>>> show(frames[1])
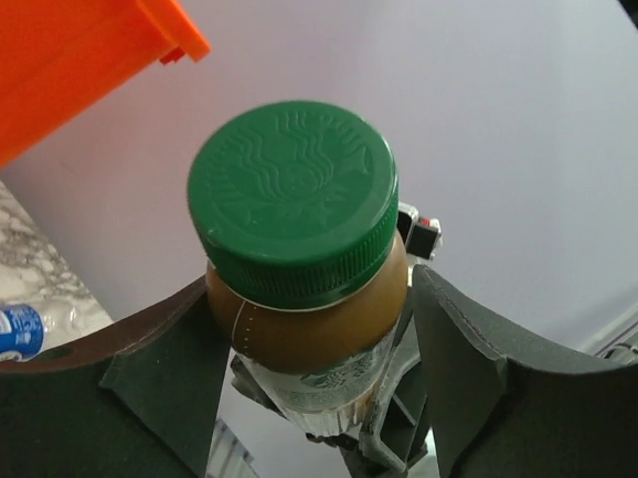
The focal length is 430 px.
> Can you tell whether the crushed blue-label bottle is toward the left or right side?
left
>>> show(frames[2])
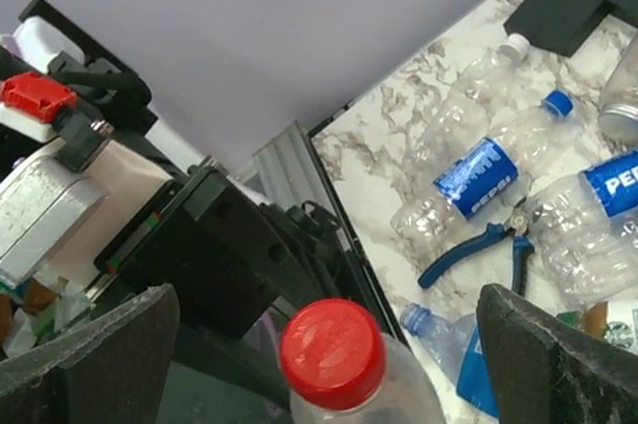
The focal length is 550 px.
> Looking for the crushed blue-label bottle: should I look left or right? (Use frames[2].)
right
